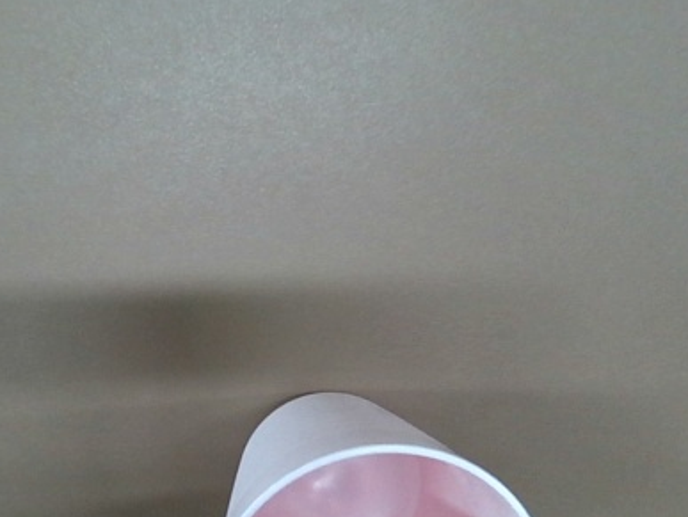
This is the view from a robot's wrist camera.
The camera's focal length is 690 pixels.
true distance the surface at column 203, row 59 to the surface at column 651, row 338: 0.17 m
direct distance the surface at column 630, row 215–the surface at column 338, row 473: 0.12 m
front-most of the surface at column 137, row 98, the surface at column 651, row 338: the surface at column 137, row 98
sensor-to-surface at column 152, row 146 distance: 0.20 m
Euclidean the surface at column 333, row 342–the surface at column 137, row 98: 0.09 m
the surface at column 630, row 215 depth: 0.23 m
